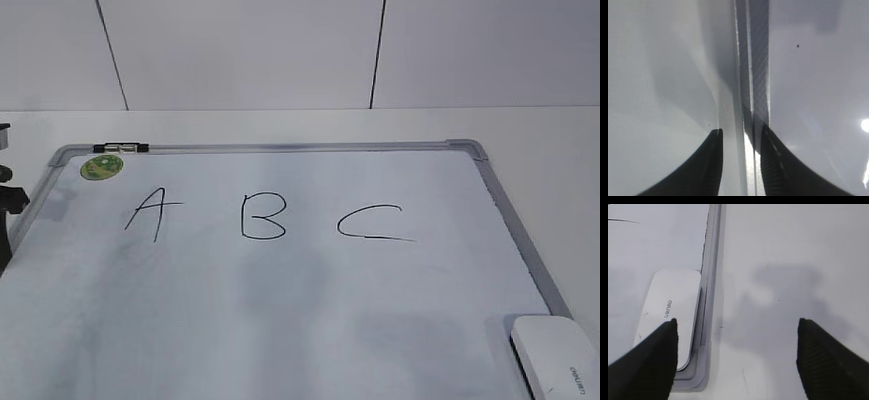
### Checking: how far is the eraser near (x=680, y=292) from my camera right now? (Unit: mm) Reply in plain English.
The scene depth at the eraser near (x=680, y=292) is 308 mm.

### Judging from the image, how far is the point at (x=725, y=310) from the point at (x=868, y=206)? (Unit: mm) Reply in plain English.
As the crow flies, the point at (x=725, y=310) to the point at (x=868, y=206) is 344 mm.

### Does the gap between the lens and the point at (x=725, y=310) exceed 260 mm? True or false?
true

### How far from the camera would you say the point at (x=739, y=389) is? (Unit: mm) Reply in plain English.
The camera is separated from the point at (x=739, y=389) by 296 mm.

